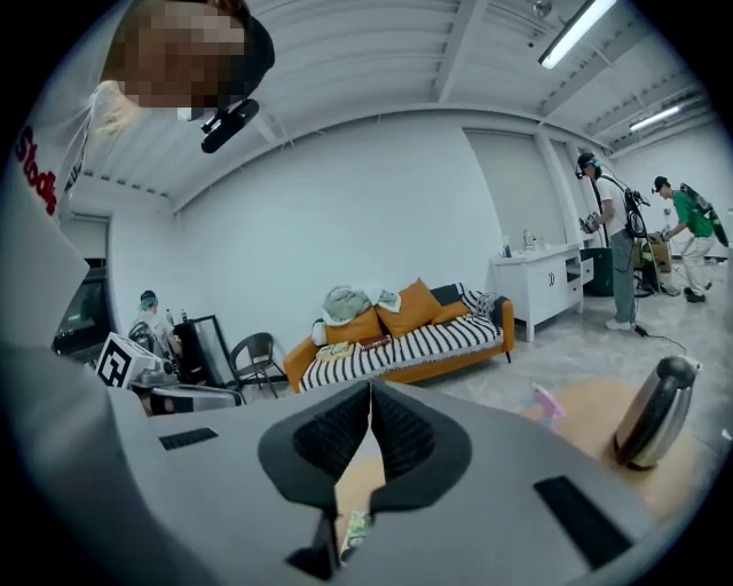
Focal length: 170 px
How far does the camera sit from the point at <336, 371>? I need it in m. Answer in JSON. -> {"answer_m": 1.14}
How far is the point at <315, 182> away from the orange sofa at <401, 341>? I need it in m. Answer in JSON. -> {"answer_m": 1.83}
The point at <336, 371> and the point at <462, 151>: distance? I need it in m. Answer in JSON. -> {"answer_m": 2.61}
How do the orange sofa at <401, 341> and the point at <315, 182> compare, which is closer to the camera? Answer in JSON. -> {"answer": "orange sofa at <401, 341>"}
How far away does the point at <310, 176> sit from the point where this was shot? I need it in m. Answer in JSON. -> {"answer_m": 1.62}
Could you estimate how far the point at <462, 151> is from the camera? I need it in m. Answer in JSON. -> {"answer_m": 1.51}
